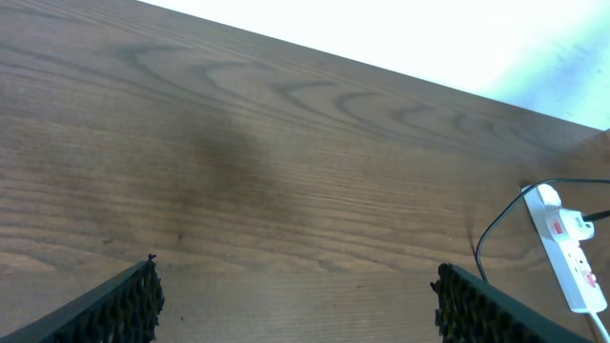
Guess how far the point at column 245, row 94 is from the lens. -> 410 mm
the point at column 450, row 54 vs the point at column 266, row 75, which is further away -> the point at column 450, row 54
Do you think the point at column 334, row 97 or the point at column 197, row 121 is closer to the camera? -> the point at column 197, row 121
